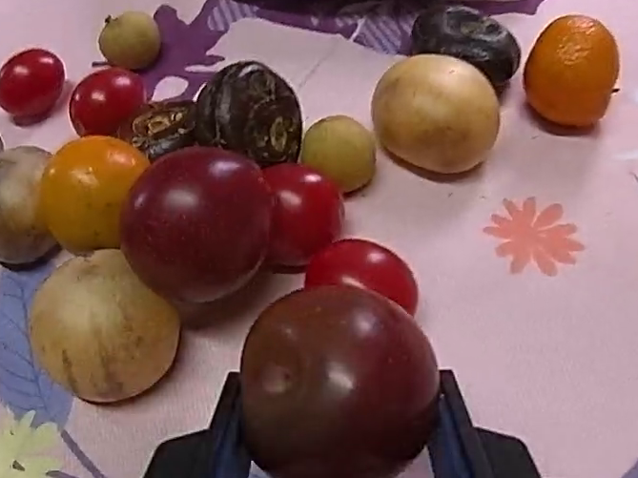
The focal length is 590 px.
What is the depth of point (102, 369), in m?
0.136
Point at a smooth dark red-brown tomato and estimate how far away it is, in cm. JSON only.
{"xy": [340, 388], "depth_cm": 9.5}
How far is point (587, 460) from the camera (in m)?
0.142
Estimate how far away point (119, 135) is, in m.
0.193
